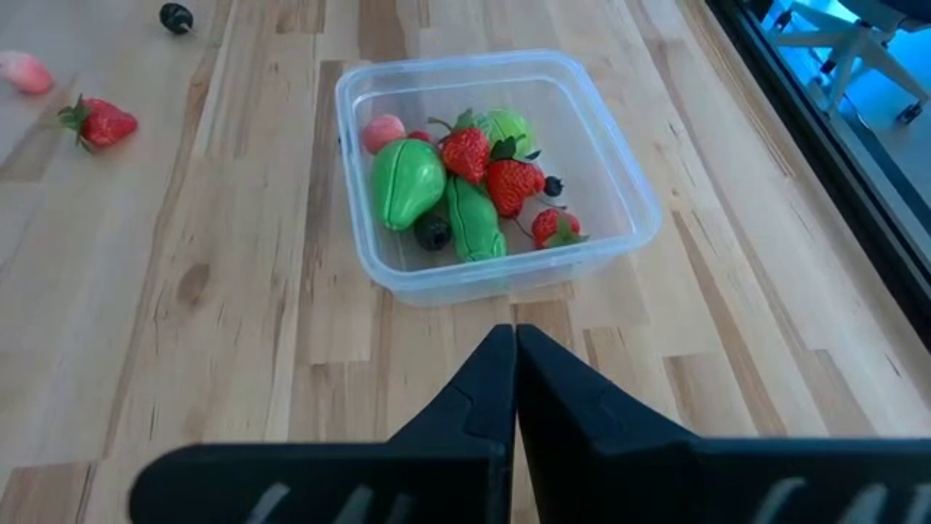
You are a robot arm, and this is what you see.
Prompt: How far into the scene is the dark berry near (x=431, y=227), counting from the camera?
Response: 31.5 cm

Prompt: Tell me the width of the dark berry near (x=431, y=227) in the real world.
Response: 2.5 cm

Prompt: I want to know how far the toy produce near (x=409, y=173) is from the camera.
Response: 30.2 cm

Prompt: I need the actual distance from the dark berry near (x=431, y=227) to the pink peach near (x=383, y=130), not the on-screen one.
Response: 7.5 cm

